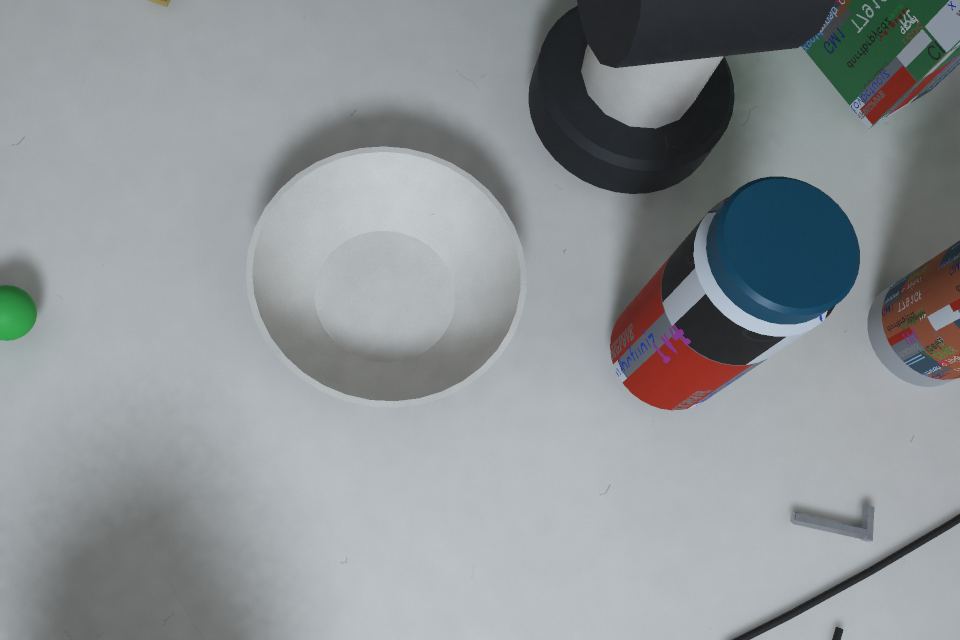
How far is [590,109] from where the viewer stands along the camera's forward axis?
19.85 inches

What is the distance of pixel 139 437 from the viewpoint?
45.2cm

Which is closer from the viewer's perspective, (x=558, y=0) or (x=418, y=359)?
(x=418, y=359)

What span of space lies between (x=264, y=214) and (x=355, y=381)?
0.090m

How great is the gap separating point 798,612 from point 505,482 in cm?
15.4

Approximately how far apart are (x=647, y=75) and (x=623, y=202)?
0.277 ft

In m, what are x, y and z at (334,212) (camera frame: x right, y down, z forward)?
(-0.073, -0.054, 0.488)

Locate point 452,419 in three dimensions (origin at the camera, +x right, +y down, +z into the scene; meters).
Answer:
(-0.014, 0.049, 0.476)

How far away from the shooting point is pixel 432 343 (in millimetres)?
483

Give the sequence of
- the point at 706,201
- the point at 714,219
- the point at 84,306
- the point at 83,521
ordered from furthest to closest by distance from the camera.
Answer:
the point at 706,201, the point at 84,306, the point at 83,521, the point at 714,219

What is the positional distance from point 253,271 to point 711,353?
0.689 feet

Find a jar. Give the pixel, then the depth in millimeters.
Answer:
(736, 292), 361 millimeters

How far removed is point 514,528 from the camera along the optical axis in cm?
46.3

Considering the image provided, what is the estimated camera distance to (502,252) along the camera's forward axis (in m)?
0.479

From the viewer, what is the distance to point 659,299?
41.9 cm

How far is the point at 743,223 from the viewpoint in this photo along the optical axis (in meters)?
0.364

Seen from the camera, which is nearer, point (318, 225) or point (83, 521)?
point (83, 521)

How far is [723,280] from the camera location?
0.364 metres
